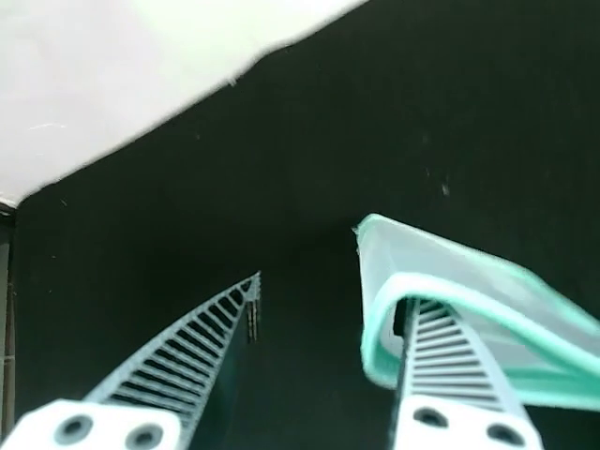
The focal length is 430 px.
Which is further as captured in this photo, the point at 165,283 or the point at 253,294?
the point at 165,283

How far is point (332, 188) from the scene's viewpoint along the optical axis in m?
0.337

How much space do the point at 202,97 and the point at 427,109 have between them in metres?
0.206

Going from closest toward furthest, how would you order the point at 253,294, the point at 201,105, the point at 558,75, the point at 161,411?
1. the point at 161,411
2. the point at 253,294
3. the point at 558,75
4. the point at 201,105

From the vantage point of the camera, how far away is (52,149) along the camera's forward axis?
1.515 ft

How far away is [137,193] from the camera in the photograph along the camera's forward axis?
0.410 metres

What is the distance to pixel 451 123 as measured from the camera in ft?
1.019

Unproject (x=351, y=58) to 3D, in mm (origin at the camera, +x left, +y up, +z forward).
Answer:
(-50, 131, 348)

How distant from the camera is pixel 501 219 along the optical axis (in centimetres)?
28.7

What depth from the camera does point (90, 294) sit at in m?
0.411

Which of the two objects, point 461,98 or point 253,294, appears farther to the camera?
point 461,98

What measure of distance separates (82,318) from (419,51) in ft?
1.254

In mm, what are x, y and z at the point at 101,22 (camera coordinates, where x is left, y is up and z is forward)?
(151, 158, 343)

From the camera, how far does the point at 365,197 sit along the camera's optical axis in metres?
0.326

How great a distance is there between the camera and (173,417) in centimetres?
7.4

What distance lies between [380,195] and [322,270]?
0.237ft

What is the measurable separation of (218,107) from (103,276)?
0.194 meters

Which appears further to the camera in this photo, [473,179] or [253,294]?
[473,179]

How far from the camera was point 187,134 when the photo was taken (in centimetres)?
39.9

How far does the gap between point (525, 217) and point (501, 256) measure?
3.0cm

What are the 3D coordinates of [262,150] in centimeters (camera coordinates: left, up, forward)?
(2.4, 6.0, 36.7)

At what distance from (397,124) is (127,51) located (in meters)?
0.243

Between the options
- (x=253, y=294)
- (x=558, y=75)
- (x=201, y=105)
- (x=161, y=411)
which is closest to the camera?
(x=161, y=411)
